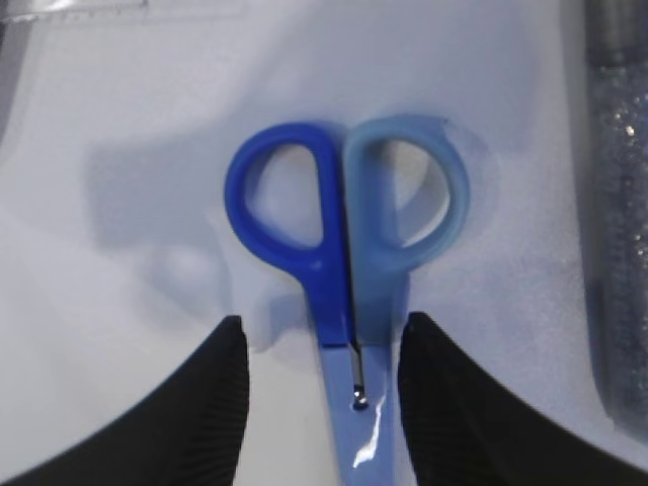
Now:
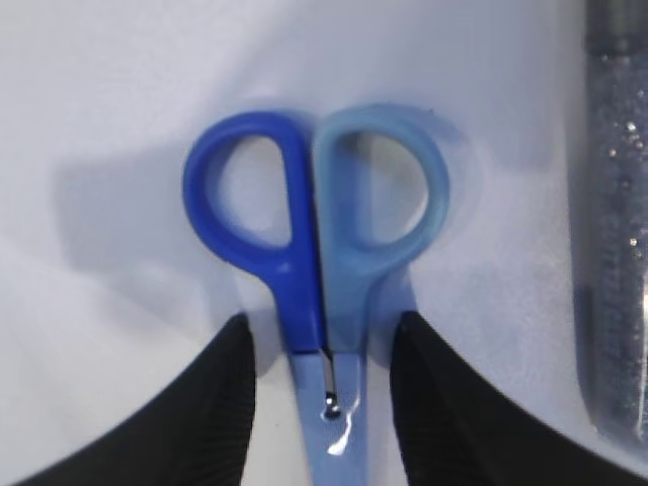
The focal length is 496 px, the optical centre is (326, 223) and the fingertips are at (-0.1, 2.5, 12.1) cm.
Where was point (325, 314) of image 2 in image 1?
[353, 310]
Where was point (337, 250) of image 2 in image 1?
[364, 250]
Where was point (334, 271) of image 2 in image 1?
[361, 270]
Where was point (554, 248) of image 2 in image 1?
[565, 246]
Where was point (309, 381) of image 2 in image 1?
[338, 373]
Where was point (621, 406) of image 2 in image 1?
[634, 396]
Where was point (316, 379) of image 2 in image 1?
[345, 371]
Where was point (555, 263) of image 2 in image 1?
[566, 261]
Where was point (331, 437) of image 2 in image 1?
[360, 428]
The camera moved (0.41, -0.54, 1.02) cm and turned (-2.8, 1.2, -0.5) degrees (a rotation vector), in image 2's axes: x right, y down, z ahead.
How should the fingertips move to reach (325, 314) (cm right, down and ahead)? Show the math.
Same point in image 1: (353, 310)
Lens distortion: small
Without the rotation = (353, 310) rotated by (2.8, -1.2, 0.5) degrees = (342, 285)
Disparity in y = 285 - 314 = -29 px
Pixels from centre = 285 - 223 = 62 px
Depth = (focal length * move down - pixels from centre * move ahead) / disparity = (496 * (-0.54) - 62 * 1.02) / (-29) = (-267.84 - 63.24) / (-29) = -331.08 / (-29) = 11.4 cm
Right of the camera = (x - centre x) * depth / focal length = (325 - 326) * 11.4 / 496 = 0.0 cm
Down from the camera = (y - centre y) * depth / focal length = (314 - 223) * 11.4 / 496 = 2.1 cm
From the fingertips = (right, down, depth) - fingertips = (0.0, 2.1, 11.4) - (-0.1, 2.5, 12.1) = (0.1, -0.4, -0.7) cm
If I closed now, would that point be between the fingertips? yes
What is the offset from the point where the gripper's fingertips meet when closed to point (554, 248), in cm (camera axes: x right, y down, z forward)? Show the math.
Same point in image 1: (565, 246)
Lens distortion: small
Without the rotation = (565, 246) rotated by (2.8, -1.2, 0.5) degrees = (552, 224)
Disparity in y = 224 - 248 = -24 px
Pixels from centre = 224 - 223 = 1 px
Depth = (focal length * move down - pixels from centre * move ahead) / disparity = (496 * (-0.54) - 1 * 1.02) / (-24) = (-267.84 - 1.02) / (-24) = -268.86 / (-24) = 11.2 cm
Right of the camera = (x - centre x) * depth / focal length = (554 - 326) * 11.2 / 496 = 5.1 cm
Down from the camera = (y - centre y) * depth / focal length = (248 - 223) * 11.2 / 496 = 0.6 cm
From the fingertips = (right, down, depth) - fingertips = (5.1, 0.6, 11.2) - (-0.1, 2.5, 12.1) = (5.2, -1.9, -0.9) cm
If I closed now, would that point be between the fingertips? no
